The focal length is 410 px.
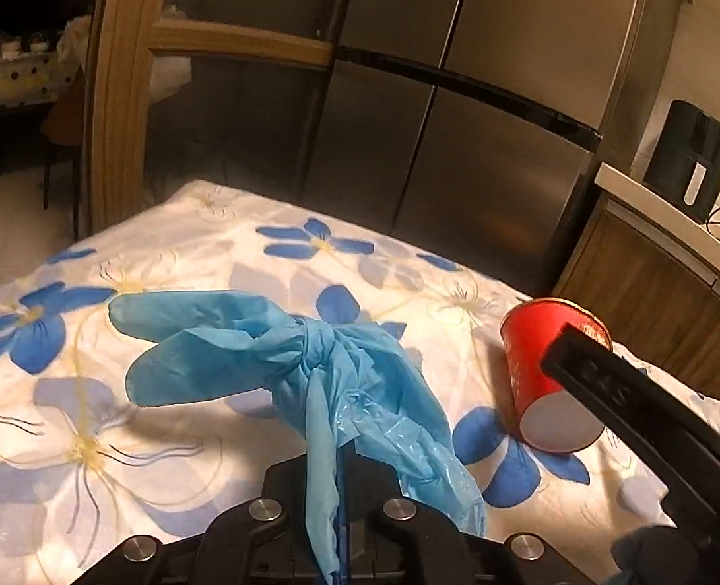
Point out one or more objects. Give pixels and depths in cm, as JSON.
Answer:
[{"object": "knotted blue gloves", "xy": [294, 355], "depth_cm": 11.7}, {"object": "floral cloth", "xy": [4, 461], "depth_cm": 10.3}]

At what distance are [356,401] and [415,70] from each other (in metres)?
0.90

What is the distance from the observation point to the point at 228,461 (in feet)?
0.48

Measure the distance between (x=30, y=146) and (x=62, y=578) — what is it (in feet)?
8.94

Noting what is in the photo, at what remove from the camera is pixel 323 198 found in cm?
111.9

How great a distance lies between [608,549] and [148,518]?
221mm

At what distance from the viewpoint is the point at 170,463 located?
13.6cm

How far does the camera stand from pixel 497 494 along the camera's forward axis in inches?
6.85

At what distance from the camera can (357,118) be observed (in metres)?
0.97

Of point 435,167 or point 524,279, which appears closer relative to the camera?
point 524,279

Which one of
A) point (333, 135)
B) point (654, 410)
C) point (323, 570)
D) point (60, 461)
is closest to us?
point (323, 570)

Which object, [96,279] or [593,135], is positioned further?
[593,135]

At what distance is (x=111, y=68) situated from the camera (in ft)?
2.10

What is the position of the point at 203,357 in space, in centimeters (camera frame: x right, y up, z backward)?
(-4.7, -1.9, -11.5)

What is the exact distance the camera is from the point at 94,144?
2.317ft

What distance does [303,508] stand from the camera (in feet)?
0.26

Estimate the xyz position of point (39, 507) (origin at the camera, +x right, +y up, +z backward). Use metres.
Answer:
(-0.114, -0.074, -0.096)

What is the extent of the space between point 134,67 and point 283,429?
0.87m
